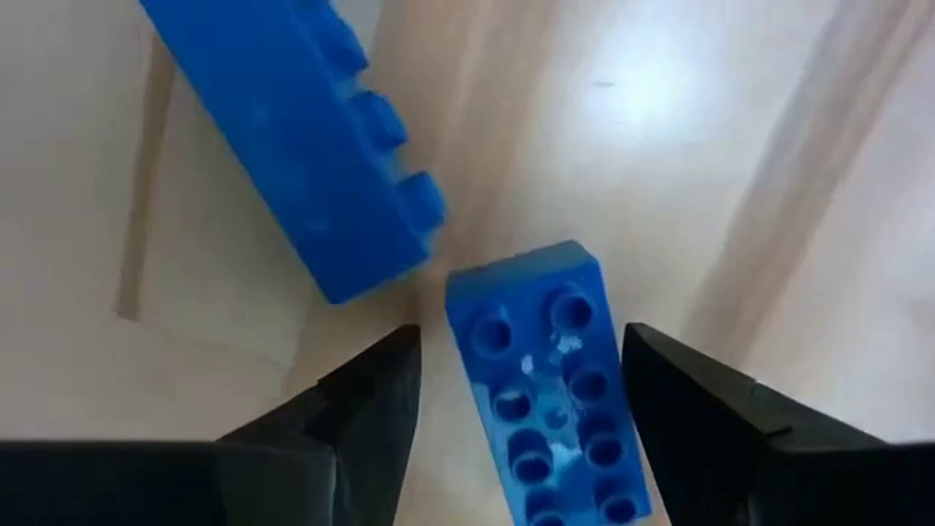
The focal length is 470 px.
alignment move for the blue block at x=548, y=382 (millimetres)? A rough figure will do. right: 5 millimetres / down: 3 millimetres
